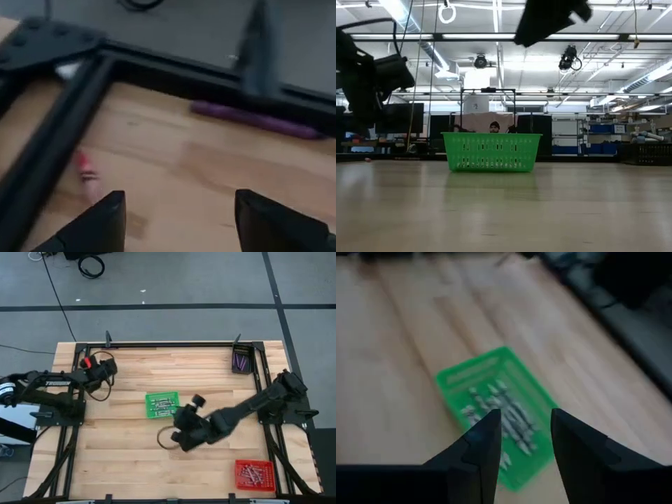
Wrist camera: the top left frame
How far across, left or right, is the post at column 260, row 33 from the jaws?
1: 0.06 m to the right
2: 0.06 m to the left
1
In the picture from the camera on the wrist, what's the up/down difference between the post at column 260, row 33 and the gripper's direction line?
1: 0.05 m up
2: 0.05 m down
1
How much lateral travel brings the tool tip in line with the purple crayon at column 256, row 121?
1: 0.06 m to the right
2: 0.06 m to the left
1
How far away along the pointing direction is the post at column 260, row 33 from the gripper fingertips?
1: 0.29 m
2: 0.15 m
2
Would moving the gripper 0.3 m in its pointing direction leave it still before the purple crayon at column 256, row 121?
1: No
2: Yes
1
